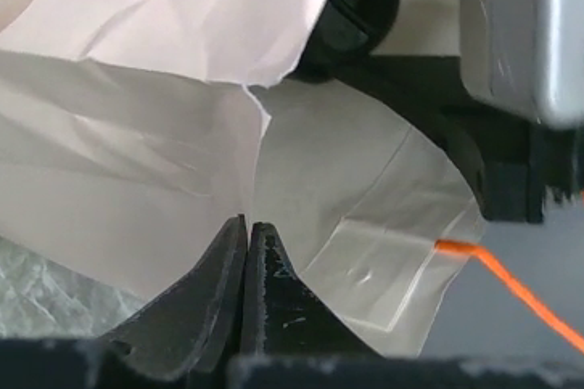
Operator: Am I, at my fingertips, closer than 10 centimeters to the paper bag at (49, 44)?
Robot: yes
